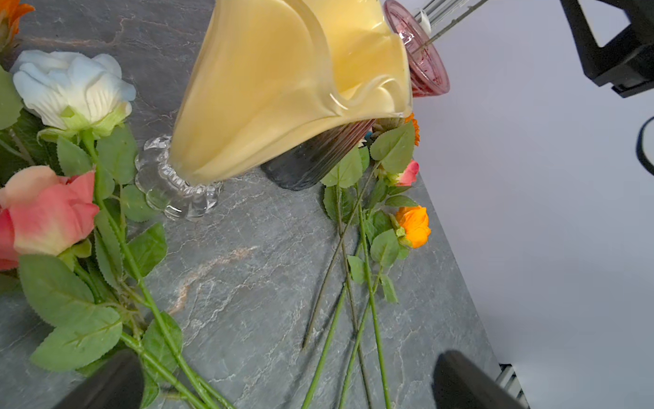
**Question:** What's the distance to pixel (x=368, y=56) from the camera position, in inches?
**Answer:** 9.1 inches.

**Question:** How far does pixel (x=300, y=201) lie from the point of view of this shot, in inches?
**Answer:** 17.1 inches.

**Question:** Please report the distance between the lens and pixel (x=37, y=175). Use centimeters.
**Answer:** 17.6 centimeters.

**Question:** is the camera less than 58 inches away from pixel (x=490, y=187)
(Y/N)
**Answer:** Y.

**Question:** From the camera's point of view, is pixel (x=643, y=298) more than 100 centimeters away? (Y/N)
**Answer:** N.

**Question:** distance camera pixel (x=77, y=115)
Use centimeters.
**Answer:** 20.9 centimeters.

